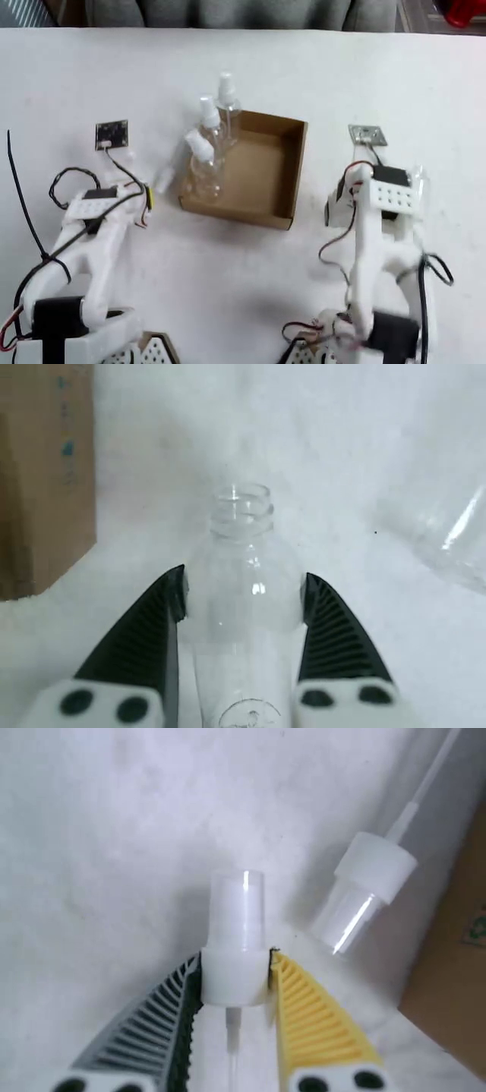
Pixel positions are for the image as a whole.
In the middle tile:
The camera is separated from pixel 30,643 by 19 cm.
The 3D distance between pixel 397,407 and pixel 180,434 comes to 9 cm.
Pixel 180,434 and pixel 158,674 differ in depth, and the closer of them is pixel 158,674.
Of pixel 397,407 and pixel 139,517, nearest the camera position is pixel 397,407.
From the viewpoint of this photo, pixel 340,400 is 13 cm away.
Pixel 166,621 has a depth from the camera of 11 cm.
